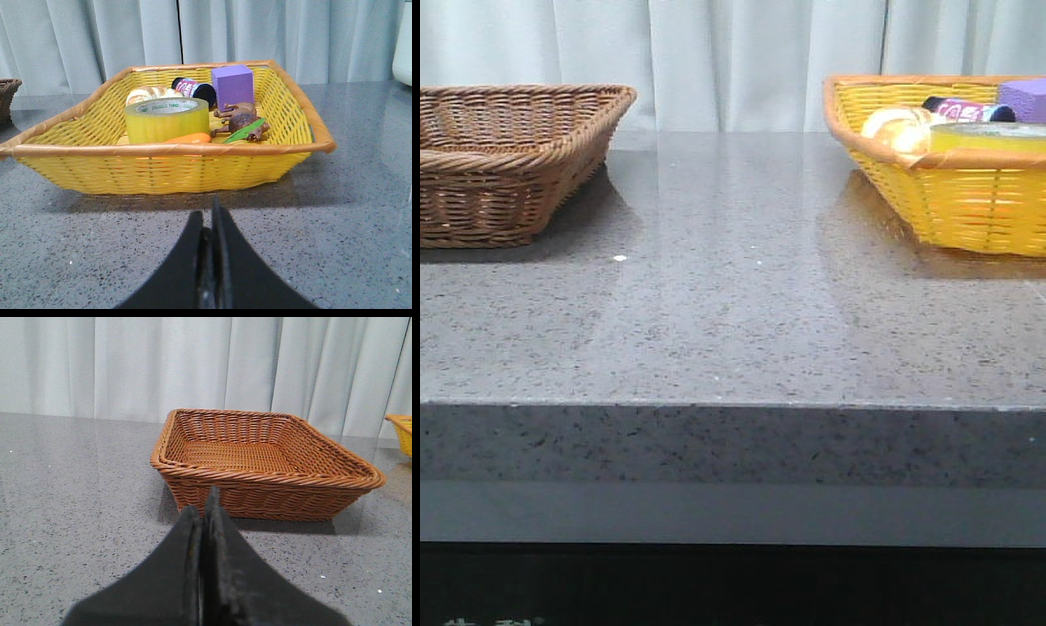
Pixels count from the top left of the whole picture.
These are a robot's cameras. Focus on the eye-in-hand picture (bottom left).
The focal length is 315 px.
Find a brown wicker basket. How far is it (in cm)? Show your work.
Location: (264, 478)
Edges: (150, 459), (382, 472)
Size in the image = sqrt((382 - 150)^2 + (472 - 459)^2) = 232 px
Real size ≈ 24.0 cm
Distance from the camera = focal length * real size / size in the image = 315 * 24.0 / 232 = 32.6 cm
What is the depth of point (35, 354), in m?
0.727
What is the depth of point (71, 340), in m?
0.717
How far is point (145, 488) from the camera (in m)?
0.410
